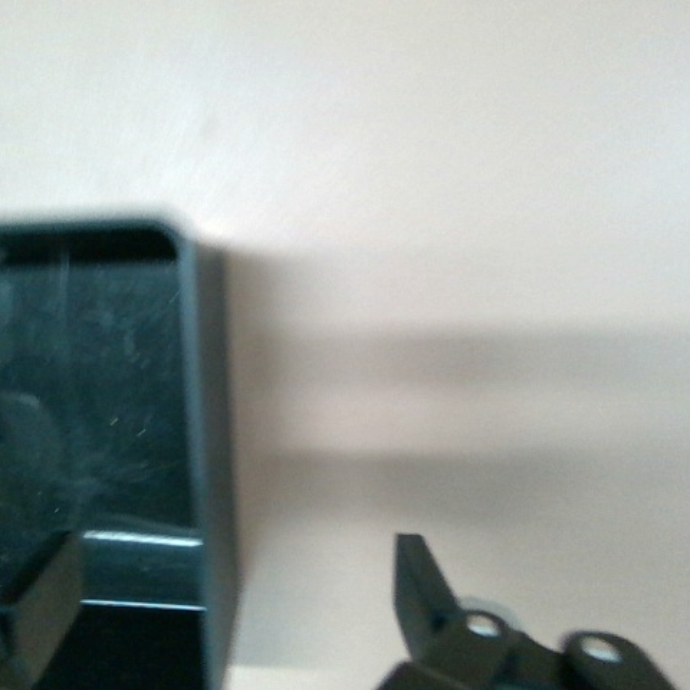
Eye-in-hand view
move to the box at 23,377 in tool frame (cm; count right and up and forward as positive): [-13, 3, 15]
